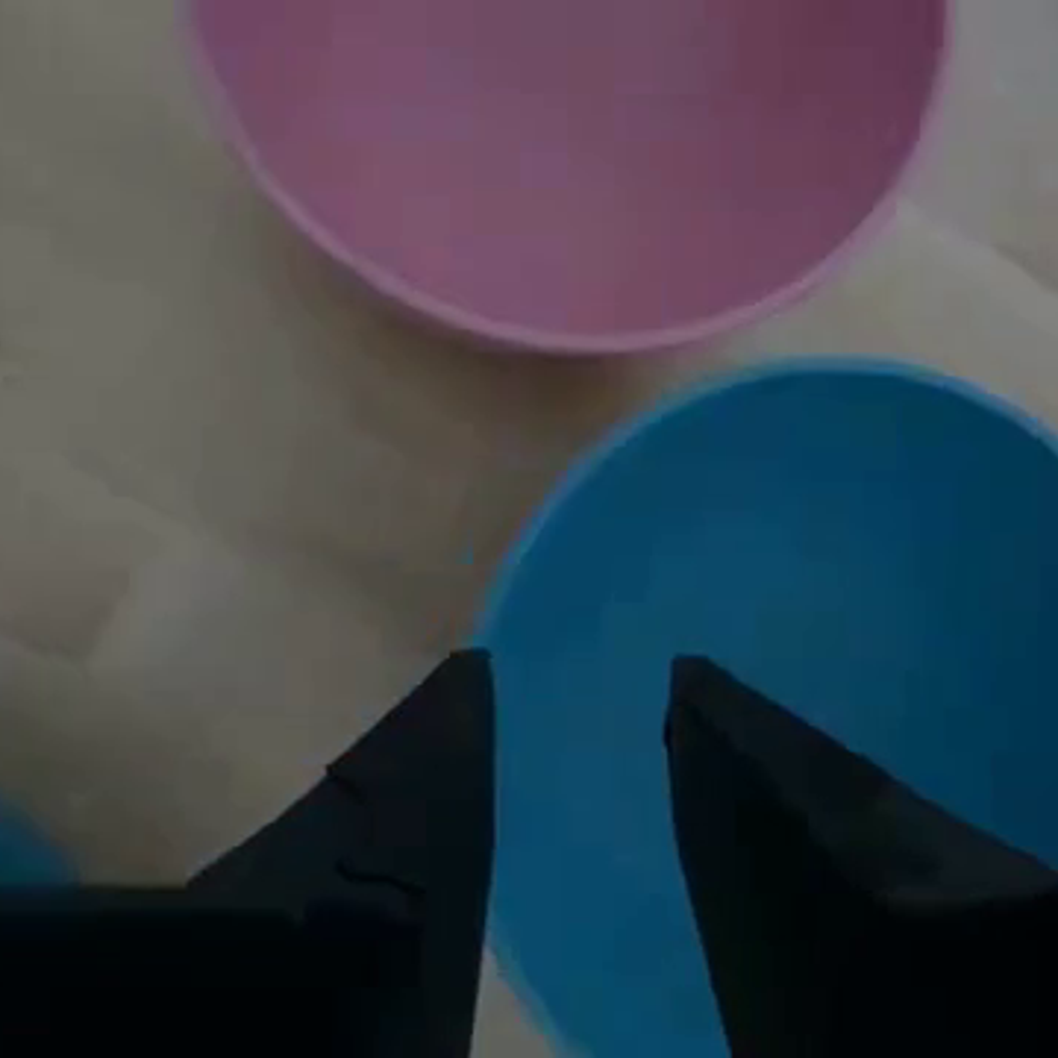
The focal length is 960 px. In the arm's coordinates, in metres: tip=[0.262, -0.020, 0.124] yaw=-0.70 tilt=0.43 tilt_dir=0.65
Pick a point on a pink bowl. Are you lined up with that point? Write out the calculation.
Pink bowl: pixel (595, 171)
Where the gripper would land: (470, 638)
Offset right in the picture ≈ 0.027 m
Offset up in the picture ≈ 0.111 m
Picture right, in the arm's axes = (cos(yaw), sin(yaw)) = (cos(-0.70), sin(-0.70)) = (0.765, -0.644)
Picture up, in the arm's axes = (-sin(yaw), cos(yaw)) = (0.644, 0.765)
Move = offset right × picture right + offset up × picture up = 0.027 × (0.765, -0.644) + 0.111 × (0.644, 0.765) = (0.092, 0.068) m
Goal = tip + move = (0.262, -0.020) + (0.092, 0.068) = (0.354, 0.048) m
Length of the move = √(0.092² + 0.068²) = 0.114 m
Lined up (within 0.02 m)? 0.114 ≥ 0.02, so no
